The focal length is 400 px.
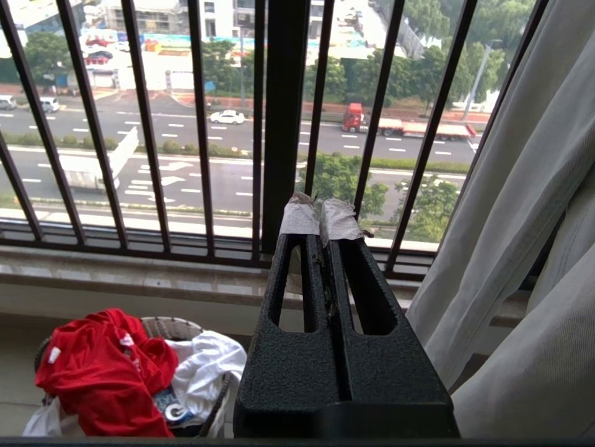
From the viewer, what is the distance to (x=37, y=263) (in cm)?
113.2

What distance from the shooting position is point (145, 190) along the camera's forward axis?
1.059m

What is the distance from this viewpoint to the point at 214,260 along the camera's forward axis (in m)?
1.145

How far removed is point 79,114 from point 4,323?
819mm

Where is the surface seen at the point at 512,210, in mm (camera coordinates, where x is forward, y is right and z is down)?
(446, 235, -14)

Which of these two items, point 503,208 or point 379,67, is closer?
point 503,208

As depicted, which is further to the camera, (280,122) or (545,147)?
(280,122)

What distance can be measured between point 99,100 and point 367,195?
68.2cm

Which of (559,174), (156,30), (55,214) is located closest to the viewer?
(559,174)

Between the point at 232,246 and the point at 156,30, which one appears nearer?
the point at 156,30

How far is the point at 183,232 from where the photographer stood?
45.63 inches

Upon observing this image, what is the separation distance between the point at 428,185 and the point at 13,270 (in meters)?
1.171

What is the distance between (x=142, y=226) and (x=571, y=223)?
104.0 centimetres

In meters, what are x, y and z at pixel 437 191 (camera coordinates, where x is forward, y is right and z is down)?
(1.042, 0.358, -0.082)

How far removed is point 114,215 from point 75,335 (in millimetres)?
338

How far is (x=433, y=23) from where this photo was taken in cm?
77.4

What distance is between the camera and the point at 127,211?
110.9 centimetres

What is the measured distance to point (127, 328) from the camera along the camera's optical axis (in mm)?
910

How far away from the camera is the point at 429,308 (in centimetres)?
67.5

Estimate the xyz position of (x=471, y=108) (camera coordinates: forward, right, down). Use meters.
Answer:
(0.893, 0.381, -0.252)

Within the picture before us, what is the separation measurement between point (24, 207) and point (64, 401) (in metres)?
0.577

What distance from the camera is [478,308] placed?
1.630ft

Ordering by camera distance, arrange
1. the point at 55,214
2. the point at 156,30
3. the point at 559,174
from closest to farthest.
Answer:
the point at 559,174 → the point at 156,30 → the point at 55,214
